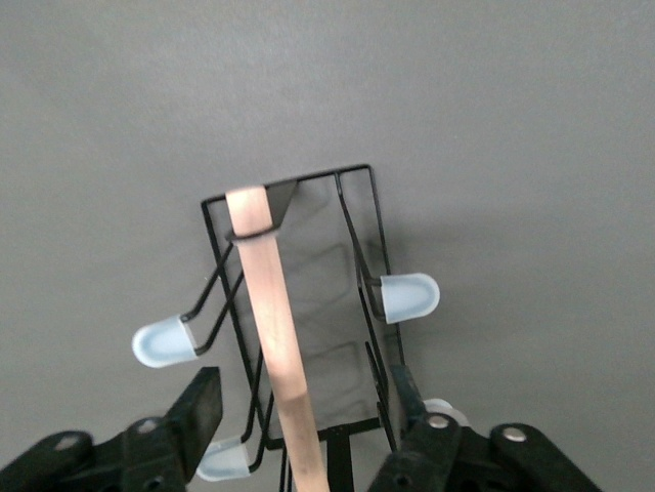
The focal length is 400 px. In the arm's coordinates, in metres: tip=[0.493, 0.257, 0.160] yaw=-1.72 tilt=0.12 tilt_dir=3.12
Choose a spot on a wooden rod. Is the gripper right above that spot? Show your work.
Wooden rod: pixel (249, 202)
Spot straight below the gripper: (305, 400)
Offset right in the picture ≈ -0.016 m
Offset up in the picture ≈ 0.082 m
Picture right, in the arm's axes = (cos(yaw), sin(yaw)) = (cos(-1.72), sin(-1.72)) = (-0.149, -0.989)
Picture up, in the arm's axes = (-sin(yaw), cos(yaw)) = (0.989, -0.149)
Move = offset right * picture right + offset up * picture up = -0.016 * (-0.149, -0.989) + 0.082 * (0.989, -0.149) = (0.083, 0.004) m
Goal = tip + move = (0.493, 0.257) + (0.083, 0.004) = (0.576, 0.261) m
Distance to move = sqrt(0.083^2 + 0.004^2) = 0.083 m
Lined up (within 0.02 m)? 0.083 >= 0.02, so no
